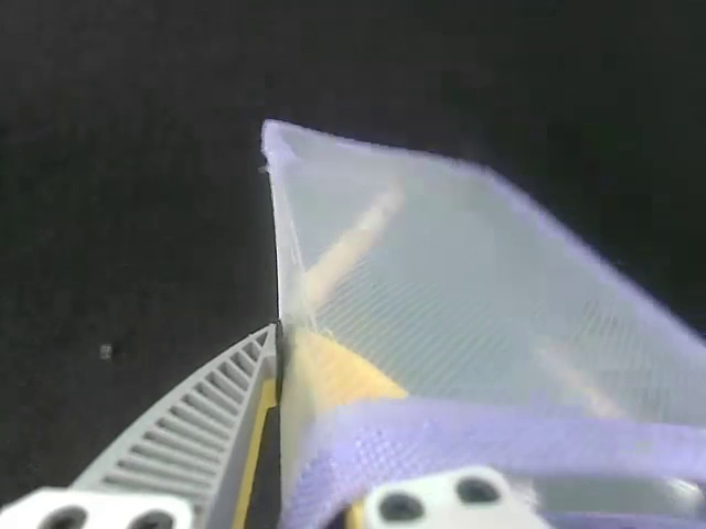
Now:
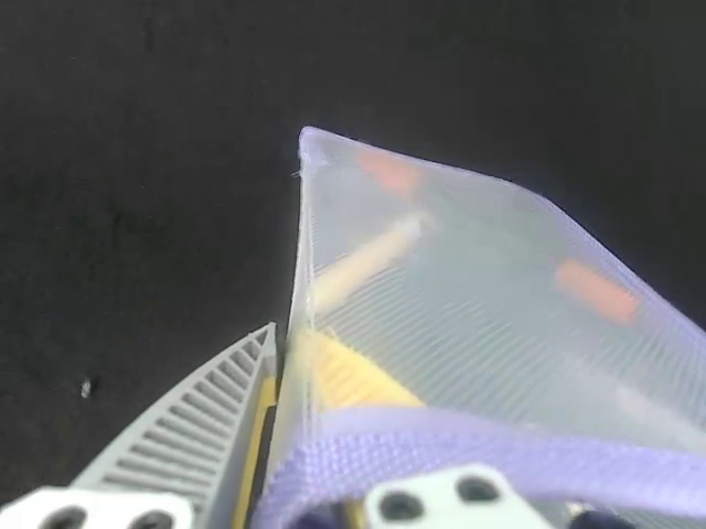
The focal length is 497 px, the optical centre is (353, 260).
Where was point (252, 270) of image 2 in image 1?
[236, 245]
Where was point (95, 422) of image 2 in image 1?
[112, 406]
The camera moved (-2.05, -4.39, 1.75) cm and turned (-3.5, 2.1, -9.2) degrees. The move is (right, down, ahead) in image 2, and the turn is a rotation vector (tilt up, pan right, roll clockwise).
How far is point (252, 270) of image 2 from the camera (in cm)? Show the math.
Match in image 1: (236, 245)
Lens distortion: small
With the camera's turn undone = (236, 245) rotated by (3.5, -2.1, 9.2) degrees = (222, 194)
Disparity in y = 194 - 270 = -76 px
Pixels from centre = 194 - 260 = -66 px
Depth = (focal length × move down - pixels from centre × move ahead) / disparity = (497 × (-4.39) - (-66) × 1.75) / (-76) = (-2181.83 - (-115.5)) / (-76) = -2066.33 / (-76) = 27.2 cm
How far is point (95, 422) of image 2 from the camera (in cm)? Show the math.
Match in image 1: (112, 406)
Lens distortion: small
With the camera's turn undone = (112, 406) rotated by (3.5, -2.1, 9.2) degrees = (75, 334)
Disparity in y = 334 - 422 = -88 px
Pixels from centre = 334 - 260 = 74 px
Depth = (focal length × move down - pixels from centre × move ahead) / disparity = (497 × (-4.39) - 74 × 1.75) / (-88) = (-2181.83 - 129.5) / (-88) = -2311.33 / (-88) = 26.3 cm
